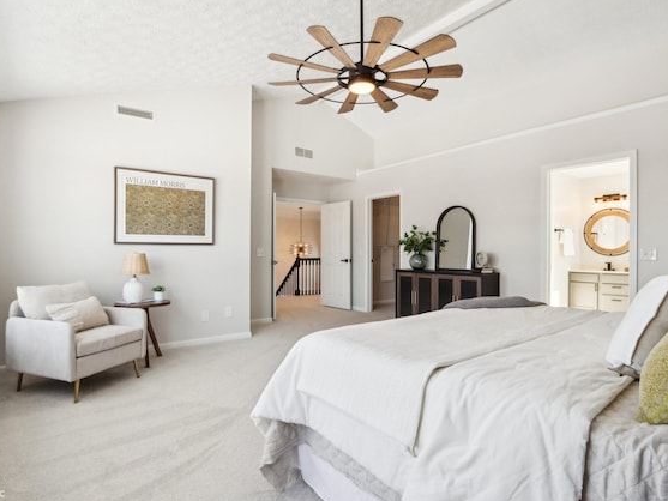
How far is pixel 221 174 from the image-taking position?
4.77m

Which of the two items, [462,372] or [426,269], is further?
[426,269]

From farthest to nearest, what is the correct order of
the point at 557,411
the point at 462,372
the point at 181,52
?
the point at 181,52 > the point at 462,372 > the point at 557,411

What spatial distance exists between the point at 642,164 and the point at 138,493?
15.7 feet

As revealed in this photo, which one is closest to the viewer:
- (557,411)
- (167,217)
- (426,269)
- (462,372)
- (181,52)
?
(557,411)

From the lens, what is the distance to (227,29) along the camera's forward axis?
3312 millimetres

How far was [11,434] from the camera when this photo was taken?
7.73 feet

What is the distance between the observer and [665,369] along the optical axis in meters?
0.96

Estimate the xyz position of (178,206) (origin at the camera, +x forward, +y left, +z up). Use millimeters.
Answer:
(4443, 1780, 500)

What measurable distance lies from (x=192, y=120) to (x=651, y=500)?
4.85m

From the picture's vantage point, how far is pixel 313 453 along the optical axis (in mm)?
1767

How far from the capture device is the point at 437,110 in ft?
19.3

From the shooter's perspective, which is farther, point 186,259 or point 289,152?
point 289,152

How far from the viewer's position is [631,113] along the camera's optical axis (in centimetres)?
384

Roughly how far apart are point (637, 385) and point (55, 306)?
3.71 meters

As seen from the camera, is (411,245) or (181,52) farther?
(411,245)

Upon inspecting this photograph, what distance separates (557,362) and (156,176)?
4.21 metres

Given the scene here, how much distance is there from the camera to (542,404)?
1.05 m

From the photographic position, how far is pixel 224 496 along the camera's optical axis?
1785mm

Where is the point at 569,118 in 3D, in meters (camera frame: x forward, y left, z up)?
(4.52, -2.72, 1.54)

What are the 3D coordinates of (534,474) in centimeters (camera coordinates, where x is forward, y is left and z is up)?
(97, -50, -56)

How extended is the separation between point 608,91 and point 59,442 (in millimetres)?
5742

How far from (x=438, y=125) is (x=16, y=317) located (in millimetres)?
5615
